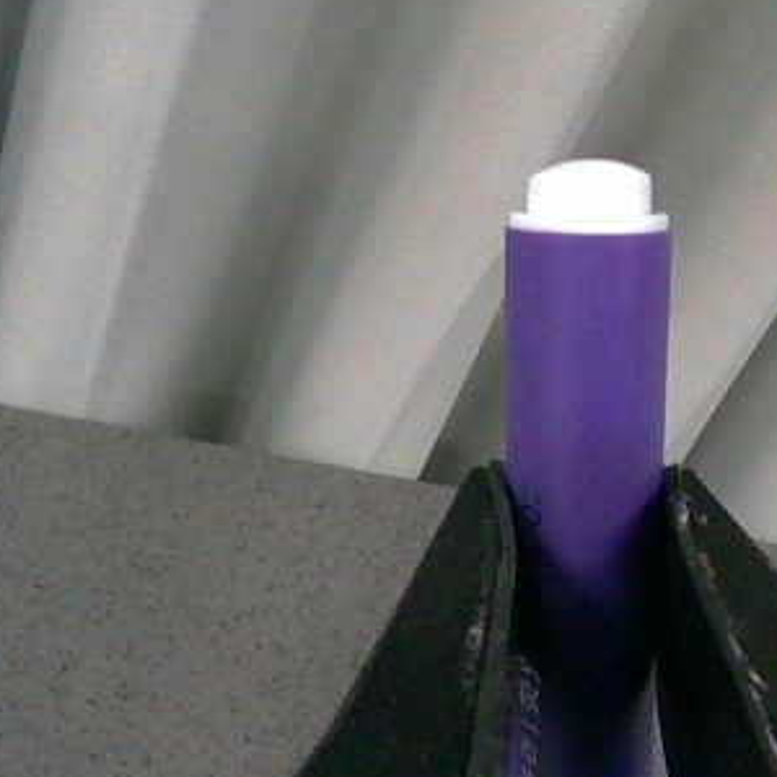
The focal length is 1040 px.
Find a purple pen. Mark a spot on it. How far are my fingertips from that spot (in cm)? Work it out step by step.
Where the fingertips would meet: pixel (569, 510), depth ≈ 10.2 cm
Purple pen: pixel (586, 239), depth ≈ 8.6 cm
Ahead = object depth - fingertip depth = 8.6 - 10.2 = -1.6 cm
Right of the fingertips ≈ 0.0 cm
Down from the fingertips ≈ -2.6 cm
Distance = sqrt(ahead^2 + right^2 + down^2) = sqrt((-1.6)^2 + 0.0^2 + (-2.6)^2) = 3.1 cm
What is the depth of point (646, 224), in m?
0.09
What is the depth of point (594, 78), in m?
0.37
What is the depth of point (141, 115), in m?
0.35
